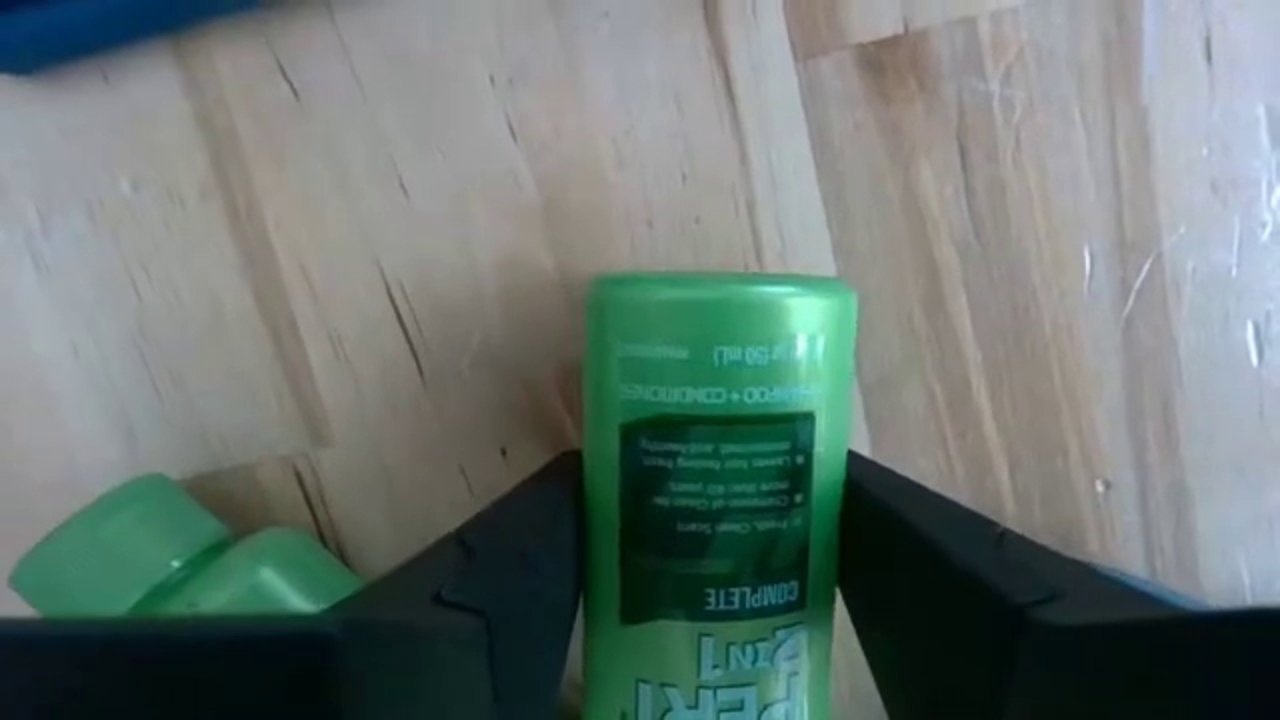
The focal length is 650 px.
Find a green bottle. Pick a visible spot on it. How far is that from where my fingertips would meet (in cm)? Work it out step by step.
Where the fingertips would meet: pixel (716, 472), depth ≈ 10.9 cm
Green bottle: pixel (717, 391), depth ≈ 7.9 cm
Ahead = object depth - fingertip depth = 7.9 - 10.9 = -3.0 cm
Right of the fingertips ≈ -0.3 cm
Down from the fingertips ≈ -1.5 cm
Straight-line distance = √(ahead² + right² + down²) = √((-3.0)² + (-0.3)² + (-1.5)²) = 3.4 cm
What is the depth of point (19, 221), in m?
0.101
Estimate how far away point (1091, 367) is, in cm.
10.7
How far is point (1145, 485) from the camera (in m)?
0.110
